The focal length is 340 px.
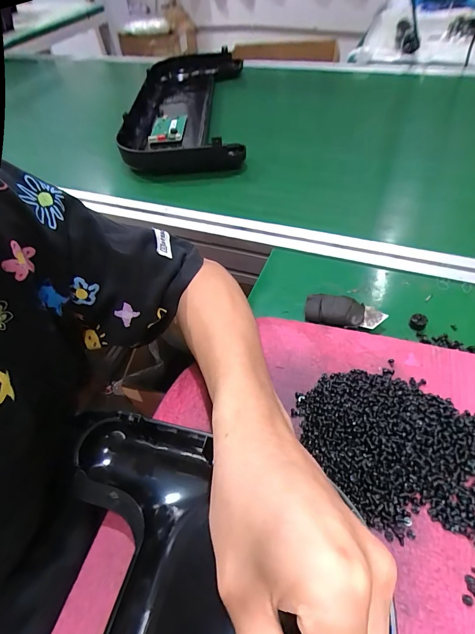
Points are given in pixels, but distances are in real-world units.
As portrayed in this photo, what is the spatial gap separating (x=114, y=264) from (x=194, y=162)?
0.340 metres

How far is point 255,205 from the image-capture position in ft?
1.542

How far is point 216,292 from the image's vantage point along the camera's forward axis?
29.7 centimetres

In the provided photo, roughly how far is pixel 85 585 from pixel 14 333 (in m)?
0.182

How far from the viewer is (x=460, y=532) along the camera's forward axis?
21.6 centimetres

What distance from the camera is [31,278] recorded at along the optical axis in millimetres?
247

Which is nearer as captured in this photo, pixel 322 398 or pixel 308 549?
pixel 308 549

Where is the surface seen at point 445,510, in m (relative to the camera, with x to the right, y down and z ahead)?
(0.136, 0.126, 0.223)

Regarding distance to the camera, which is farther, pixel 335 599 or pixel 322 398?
pixel 322 398

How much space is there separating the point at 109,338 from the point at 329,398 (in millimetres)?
210

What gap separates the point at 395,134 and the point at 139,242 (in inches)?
30.63

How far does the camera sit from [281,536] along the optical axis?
134 millimetres

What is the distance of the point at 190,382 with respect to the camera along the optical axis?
0.307m

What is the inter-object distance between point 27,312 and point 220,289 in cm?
15.3

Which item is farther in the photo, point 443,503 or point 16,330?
point 16,330

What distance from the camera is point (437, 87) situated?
658mm

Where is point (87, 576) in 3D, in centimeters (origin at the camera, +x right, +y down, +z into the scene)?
(-9.5, 16.5, 21.8)

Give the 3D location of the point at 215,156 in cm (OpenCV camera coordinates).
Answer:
(-3.5, -25.2, 53.6)

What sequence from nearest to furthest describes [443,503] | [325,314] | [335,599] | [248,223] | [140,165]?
[335,599], [443,503], [325,314], [248,223], [140,165]

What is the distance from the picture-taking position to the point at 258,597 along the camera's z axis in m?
0.139

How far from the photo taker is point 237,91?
3.012 feet

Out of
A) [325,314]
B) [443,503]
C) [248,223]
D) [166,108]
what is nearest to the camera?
[443,503]

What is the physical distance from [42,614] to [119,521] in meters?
0.173
